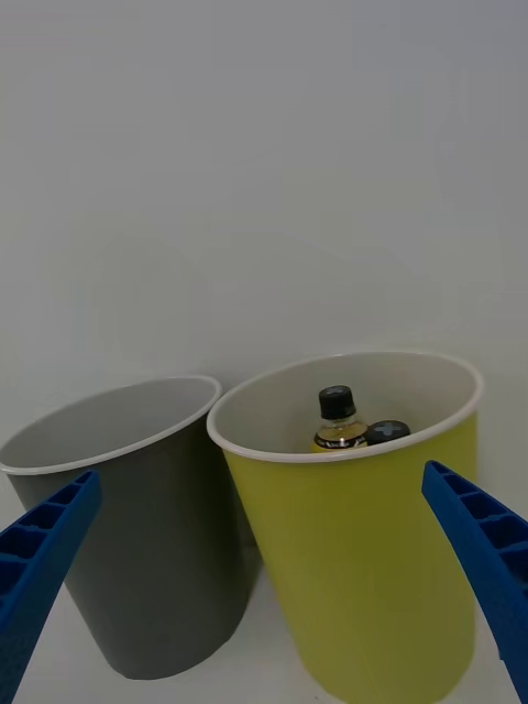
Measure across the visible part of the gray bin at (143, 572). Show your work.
Physical size: about 28.6 cm
Opposite edges: (93, 396), (227, 639)
Size in the image = sqrt((227 - 93)^2 + (639 - 396)^2) = 277 px
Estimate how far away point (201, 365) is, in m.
0.473
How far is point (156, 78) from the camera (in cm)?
40.8
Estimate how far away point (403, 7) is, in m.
0.332
